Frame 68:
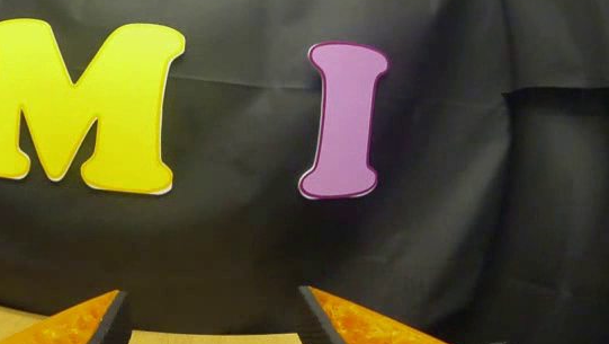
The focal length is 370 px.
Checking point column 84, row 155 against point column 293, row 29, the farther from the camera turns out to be point column 293, row 29.
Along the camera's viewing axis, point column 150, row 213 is 51.4 cm out.
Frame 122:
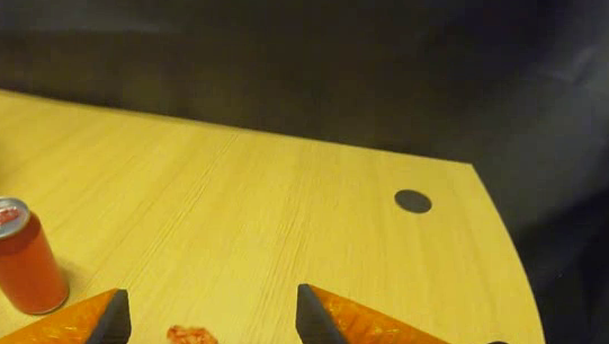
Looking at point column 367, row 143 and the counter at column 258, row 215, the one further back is point column 367, row 143.
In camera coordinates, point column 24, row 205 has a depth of 20.6 cm.
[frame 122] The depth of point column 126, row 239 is 33.6 cm.
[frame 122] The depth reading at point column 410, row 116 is 53.1 cm.
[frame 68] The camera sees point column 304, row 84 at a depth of 56.7 cm.
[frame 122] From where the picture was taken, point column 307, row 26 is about 44.4 cm away.
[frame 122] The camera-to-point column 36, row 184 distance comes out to 37.3 cm.
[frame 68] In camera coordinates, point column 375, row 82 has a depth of 61.3 cm.
